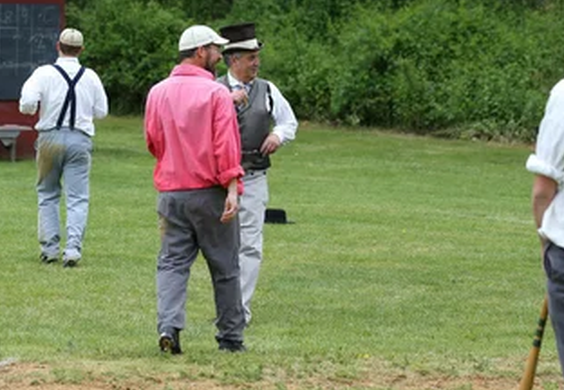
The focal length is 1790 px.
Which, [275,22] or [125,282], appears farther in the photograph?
[275,22]

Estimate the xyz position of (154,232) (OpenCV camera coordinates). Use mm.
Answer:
(-1249, 364, 17547)

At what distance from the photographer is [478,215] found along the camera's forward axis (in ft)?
67.7

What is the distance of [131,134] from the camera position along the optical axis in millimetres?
33272

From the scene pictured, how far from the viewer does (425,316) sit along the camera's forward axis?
12.6 m

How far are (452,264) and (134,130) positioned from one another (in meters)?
19.3

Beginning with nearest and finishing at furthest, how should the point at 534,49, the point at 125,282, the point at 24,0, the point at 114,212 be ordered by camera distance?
the point at 125,282, the point at 114,212, the point at 24,0, the point at 534,49

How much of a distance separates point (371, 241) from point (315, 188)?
236 inches

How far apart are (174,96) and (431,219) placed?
9.74 metres

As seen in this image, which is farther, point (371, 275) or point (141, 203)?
point (141, 203)

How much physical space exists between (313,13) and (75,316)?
3057 cm

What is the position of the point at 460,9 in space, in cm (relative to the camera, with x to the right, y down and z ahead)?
(376, -391, 3799)

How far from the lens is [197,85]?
10.4 m

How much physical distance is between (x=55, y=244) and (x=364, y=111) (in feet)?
71.7

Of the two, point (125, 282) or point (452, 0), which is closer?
point (125, 282)

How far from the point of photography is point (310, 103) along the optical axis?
37381 mm

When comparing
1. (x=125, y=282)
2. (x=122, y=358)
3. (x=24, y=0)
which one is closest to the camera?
(x=122, y=358)

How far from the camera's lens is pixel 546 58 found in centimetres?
3544

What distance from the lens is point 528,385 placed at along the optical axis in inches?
280

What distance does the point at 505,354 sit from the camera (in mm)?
10841

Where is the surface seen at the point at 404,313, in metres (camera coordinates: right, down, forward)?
(0.86, 0.84, 12.71)

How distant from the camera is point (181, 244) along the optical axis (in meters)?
10.4

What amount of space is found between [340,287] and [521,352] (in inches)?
128
